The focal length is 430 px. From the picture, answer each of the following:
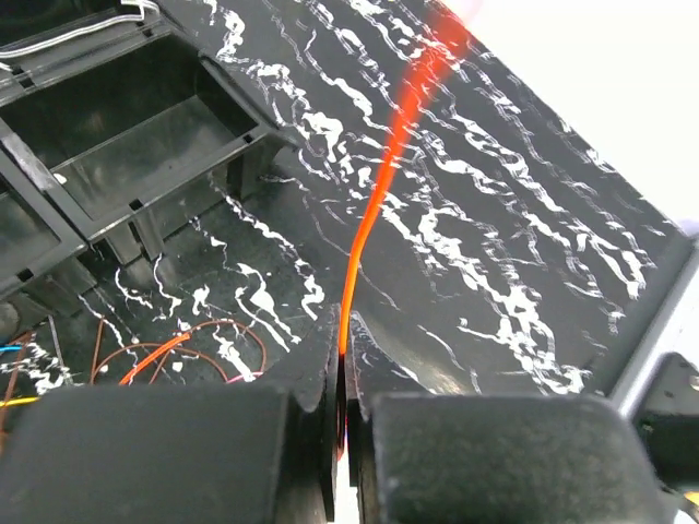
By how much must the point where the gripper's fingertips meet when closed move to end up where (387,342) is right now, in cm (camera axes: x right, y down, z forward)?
(1.1, 0.0, -4.1)

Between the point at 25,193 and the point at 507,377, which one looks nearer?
the point at 25,193

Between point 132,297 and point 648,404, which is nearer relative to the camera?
point 648,404

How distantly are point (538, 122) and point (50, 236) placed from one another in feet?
1.669

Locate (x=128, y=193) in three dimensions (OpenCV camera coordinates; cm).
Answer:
(-18.1, -5.9, 34.3)

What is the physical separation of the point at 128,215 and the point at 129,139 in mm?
137

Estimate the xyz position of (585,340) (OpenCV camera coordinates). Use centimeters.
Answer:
(23.0, 7.2, 41.3)

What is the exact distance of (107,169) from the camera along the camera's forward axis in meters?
0.346

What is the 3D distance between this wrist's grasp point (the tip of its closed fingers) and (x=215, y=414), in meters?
0.117

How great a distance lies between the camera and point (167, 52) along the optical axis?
0.330 m

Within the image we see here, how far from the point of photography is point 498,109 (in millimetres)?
493

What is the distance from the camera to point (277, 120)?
0.409 meters

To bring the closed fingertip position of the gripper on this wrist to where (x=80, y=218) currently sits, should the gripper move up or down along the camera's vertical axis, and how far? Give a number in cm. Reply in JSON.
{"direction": "up", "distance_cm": 4.8}

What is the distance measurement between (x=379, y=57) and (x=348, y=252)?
24.3 cm

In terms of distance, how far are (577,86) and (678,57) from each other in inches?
3.95

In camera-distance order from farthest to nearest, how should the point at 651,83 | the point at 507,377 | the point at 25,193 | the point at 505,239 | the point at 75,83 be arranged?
the point at 651,83 → the point at 505,239 → the point at 507,377 → the point at 75,83 → the point at 25,193

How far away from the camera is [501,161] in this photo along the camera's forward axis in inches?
18.34

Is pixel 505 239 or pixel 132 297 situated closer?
pixel 132 297

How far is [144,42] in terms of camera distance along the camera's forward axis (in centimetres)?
30.8

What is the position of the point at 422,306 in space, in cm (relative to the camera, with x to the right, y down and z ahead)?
(6.3, 3.6, 38.0)

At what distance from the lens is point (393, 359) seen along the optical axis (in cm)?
9.7

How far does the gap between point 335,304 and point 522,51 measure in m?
0.419

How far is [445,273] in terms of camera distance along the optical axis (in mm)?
398

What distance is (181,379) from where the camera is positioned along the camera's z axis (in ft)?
1.013

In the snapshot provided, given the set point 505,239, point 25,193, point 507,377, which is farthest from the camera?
point 505,239

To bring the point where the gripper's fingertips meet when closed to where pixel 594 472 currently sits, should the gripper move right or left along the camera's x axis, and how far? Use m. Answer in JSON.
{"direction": "right", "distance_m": 0.020}

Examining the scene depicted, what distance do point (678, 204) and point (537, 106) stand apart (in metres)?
0.214
